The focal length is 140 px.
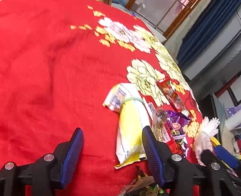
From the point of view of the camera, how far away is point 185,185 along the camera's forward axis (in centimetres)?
5.3

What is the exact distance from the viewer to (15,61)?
13.2 cm

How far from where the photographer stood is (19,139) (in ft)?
0.308

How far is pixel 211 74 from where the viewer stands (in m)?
1.483

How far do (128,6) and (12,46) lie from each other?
236.9cm

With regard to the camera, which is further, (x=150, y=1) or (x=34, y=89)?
(x=150, y=1)

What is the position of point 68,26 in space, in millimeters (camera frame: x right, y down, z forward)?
(-96, -136, 225)

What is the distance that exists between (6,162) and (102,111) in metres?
0.122

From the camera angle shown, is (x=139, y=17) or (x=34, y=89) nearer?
(x=34, y=89)

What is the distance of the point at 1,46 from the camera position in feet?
0.429

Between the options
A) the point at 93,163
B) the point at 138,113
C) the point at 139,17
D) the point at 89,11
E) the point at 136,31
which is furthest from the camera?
the point at 139,17

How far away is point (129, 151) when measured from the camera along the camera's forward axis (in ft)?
0.402

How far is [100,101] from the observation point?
176 mm

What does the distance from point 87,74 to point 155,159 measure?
0.481 feet

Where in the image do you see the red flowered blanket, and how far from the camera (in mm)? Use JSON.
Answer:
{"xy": [9, 80], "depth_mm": 114}

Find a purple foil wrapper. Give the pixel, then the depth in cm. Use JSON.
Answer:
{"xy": [176, 128], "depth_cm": 19.0}

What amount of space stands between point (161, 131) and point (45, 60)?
6.63 inches

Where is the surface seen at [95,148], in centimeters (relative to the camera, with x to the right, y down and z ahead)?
(-2.5, 5.1, 13.3)

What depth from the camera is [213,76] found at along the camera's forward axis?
1.456 metres

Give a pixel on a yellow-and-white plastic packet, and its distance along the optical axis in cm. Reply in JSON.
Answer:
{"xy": [130, 128], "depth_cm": 13.6}
